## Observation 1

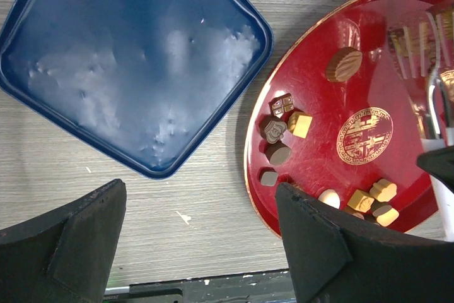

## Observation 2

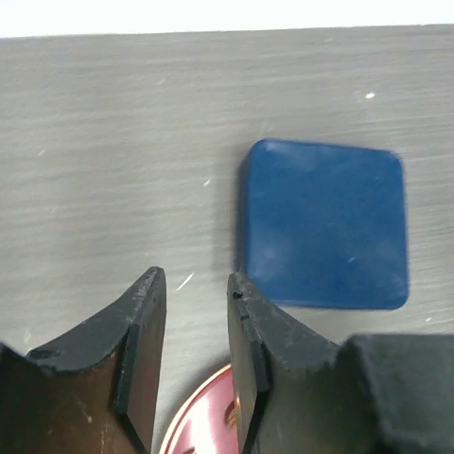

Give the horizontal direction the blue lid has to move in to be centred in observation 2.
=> left
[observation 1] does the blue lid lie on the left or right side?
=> left
